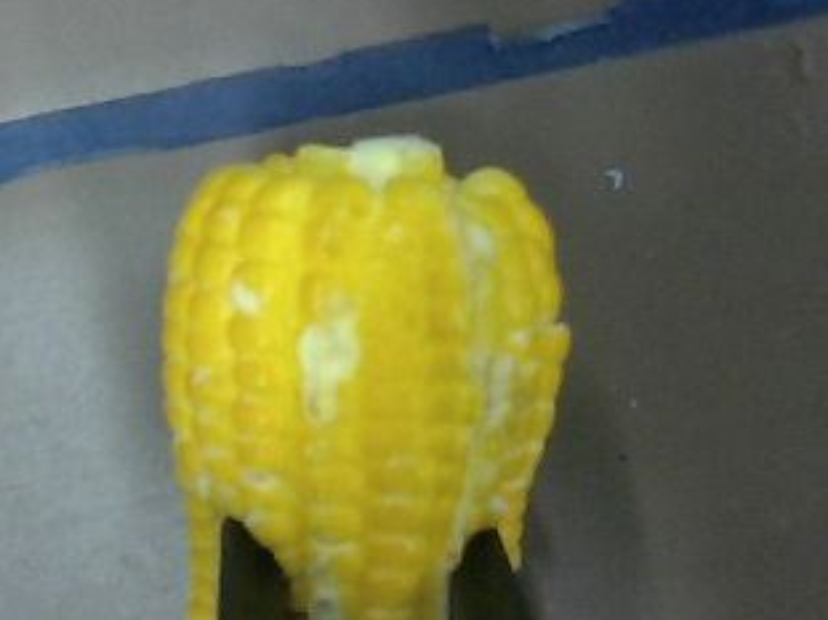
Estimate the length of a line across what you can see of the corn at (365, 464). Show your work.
True size ~ 4.3 cm
Edge pixels: (179, 464), (536, 464)
Apparent size = 536 - 179 = 357 px
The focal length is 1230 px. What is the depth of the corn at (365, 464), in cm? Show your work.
Depth = focal length * true size / apparent size = 1230 * 4.3 / 357 = 14.8 cm
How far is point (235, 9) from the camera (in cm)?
20.4
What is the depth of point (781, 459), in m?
0.200
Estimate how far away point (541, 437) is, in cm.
14.9
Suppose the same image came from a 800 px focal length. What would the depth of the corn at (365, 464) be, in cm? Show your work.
Depth = focal length * true size / apparent size = 800 * 4.3 / 357 = 9.6 cm
